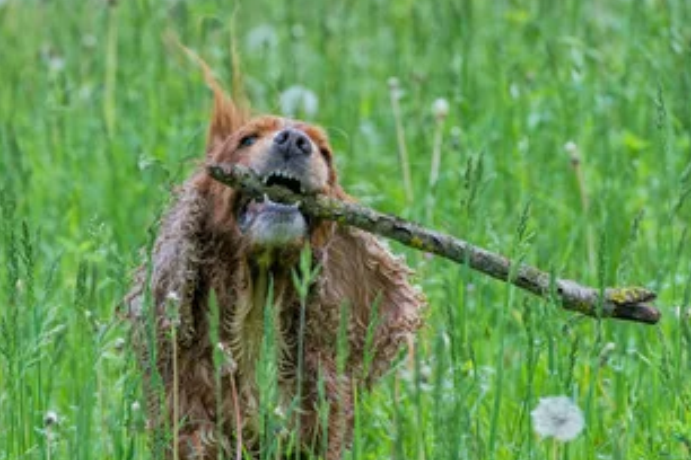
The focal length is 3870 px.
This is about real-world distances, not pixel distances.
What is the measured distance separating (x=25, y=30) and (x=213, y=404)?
5.91 m

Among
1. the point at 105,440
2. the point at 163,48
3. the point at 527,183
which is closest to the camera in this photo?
the point at 105,440

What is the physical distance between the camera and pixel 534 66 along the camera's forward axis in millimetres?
12067

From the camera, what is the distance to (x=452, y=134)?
1028 centimetres

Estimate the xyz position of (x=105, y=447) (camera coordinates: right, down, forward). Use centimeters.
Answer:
(-43, 39, 691)

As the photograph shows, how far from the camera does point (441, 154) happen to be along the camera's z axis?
35.2 ft

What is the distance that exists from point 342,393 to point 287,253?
54 cm

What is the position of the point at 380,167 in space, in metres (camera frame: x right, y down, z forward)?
(0.10, -0.18, 11.38)

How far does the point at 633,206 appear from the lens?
10.3 meters

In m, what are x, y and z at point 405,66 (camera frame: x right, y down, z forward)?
(0.19, -0.52, 12.25)

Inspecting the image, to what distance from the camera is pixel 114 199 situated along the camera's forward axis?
34.3 feet

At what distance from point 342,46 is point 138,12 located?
1009 millimetres

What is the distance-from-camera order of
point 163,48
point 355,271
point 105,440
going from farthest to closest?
1. point 163,48
2. point 355,271
3. point 105,440

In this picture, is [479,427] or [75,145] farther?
[75,145]

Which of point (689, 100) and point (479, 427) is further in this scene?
point (689, 100)

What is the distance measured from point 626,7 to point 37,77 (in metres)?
2.10

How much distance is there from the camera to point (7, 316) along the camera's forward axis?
6663 millimetres

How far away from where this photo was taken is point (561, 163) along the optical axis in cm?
1057

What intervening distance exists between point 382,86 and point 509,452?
5223 mm

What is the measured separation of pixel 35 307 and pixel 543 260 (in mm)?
2683

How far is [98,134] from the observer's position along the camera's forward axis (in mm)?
11474

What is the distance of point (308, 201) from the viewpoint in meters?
7.61

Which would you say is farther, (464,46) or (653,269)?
(464,46)
